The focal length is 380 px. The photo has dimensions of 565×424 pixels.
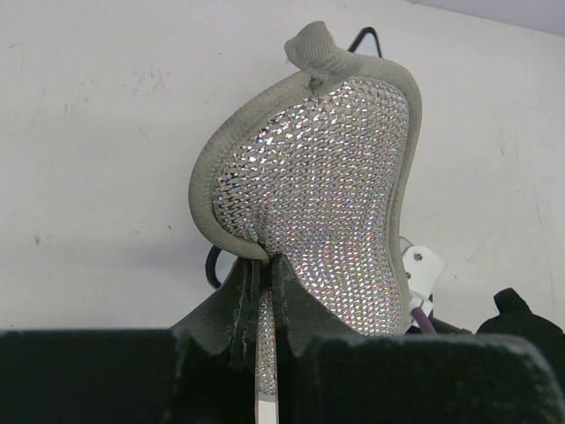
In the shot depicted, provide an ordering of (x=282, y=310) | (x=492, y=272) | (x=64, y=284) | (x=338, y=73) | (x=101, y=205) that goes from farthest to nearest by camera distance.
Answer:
1. (x=492, y=272)
2. (x=101, y=205)
3. (x=64, y=284)
4. (x=338, y=73)
5. (x=282, y=310)

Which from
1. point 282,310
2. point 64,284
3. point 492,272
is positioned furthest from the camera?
point 492,272

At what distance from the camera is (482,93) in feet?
2.131

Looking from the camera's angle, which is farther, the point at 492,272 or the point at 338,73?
the point at 492,272

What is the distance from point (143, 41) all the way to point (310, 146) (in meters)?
0.476

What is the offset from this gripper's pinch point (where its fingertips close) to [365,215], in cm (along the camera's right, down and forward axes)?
(3.9, -2.0, 0.4)

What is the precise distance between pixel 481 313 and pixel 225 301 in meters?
0.510

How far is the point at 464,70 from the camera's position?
26.02 inches

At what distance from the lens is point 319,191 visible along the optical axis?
0.139m

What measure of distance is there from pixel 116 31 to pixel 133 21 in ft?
0.100

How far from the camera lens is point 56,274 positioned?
1.252ft

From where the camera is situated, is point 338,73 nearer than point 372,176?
Yes

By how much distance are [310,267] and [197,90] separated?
42.1 cm

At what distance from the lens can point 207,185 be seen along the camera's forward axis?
4.82 inches

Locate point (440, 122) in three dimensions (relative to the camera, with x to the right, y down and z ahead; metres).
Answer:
(0.247, -0.139, 0.601)

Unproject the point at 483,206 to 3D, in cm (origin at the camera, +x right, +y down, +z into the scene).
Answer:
(29.6, -0.8, 56.6)

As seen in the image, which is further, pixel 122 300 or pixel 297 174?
pixel 122 300

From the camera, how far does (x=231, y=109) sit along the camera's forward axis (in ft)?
1.680

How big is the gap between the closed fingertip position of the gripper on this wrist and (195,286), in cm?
29.0

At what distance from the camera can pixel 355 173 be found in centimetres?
14.2

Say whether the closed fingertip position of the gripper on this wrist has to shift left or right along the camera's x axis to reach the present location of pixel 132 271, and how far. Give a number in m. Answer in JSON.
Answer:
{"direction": "left", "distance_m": 0.156}

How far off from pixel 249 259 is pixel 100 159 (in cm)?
37.3

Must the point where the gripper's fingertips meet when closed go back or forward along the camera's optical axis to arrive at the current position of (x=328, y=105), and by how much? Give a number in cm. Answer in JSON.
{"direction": "back", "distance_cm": 2.1}

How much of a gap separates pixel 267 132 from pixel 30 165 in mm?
398

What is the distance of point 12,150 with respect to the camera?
41.0 cm

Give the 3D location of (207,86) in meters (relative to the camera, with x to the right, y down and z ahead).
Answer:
(-0.103, -0.170, 0.514)

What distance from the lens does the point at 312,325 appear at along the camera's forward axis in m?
0.079
